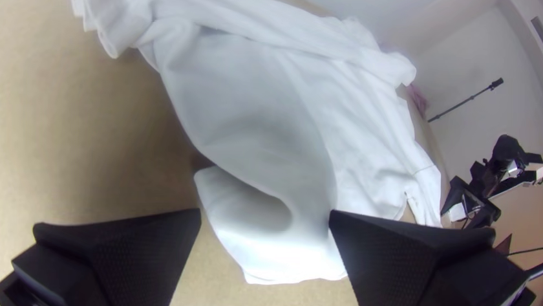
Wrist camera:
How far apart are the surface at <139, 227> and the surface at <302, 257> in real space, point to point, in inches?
The distance is about 3.1 in.
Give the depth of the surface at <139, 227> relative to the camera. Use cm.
About 5.6 cm.
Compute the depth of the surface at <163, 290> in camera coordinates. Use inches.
About 2.6 in from the camera.
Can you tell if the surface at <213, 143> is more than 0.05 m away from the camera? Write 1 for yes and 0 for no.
1
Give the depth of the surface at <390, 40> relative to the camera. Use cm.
Roughly 109.3 cm.
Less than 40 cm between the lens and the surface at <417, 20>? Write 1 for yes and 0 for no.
0
